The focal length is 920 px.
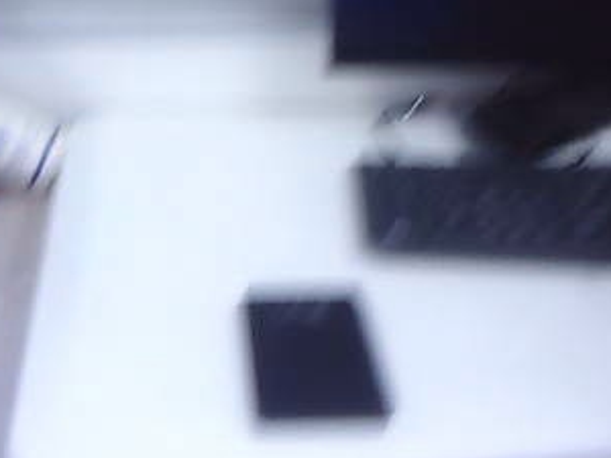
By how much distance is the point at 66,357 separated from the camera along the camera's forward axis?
58.4 centimetres

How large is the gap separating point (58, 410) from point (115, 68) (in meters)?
0.408

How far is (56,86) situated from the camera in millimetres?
862

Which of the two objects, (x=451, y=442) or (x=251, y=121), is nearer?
(x=451, y=442)

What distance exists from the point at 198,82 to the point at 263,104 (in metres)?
0.068

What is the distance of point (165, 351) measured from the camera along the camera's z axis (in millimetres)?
595

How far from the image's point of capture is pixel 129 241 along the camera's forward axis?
695 millimetres

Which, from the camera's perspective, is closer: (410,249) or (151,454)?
(151,454)

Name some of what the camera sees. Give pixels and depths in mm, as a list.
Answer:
- drive [312, 355]: 585 mm

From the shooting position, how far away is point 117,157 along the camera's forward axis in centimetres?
80.2

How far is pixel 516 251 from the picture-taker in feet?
2.227

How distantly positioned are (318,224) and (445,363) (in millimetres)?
172

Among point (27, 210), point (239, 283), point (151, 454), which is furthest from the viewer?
point (27, 210)

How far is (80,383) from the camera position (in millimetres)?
565

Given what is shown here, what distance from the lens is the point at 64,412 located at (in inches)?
21.45

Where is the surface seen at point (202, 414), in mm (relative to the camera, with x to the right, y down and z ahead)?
(-61, 109, 550)

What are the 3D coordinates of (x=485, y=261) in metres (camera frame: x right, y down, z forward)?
(0.131, 0.023, 0.686)

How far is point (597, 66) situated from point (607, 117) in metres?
0.071
